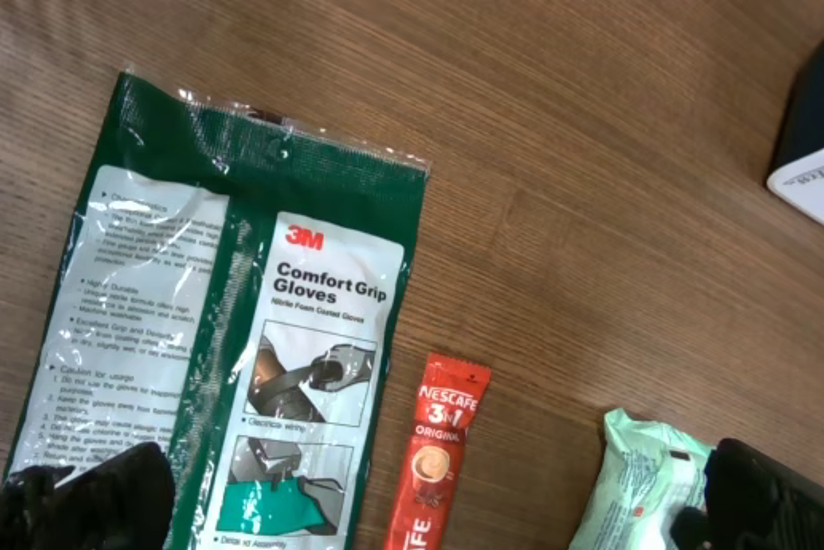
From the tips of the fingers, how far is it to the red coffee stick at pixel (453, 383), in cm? 15.2 cm
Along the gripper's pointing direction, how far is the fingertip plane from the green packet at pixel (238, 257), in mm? 125 mm
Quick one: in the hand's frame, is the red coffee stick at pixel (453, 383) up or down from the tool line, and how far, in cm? down by 7.7 cm
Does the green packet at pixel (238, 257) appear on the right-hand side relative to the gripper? no
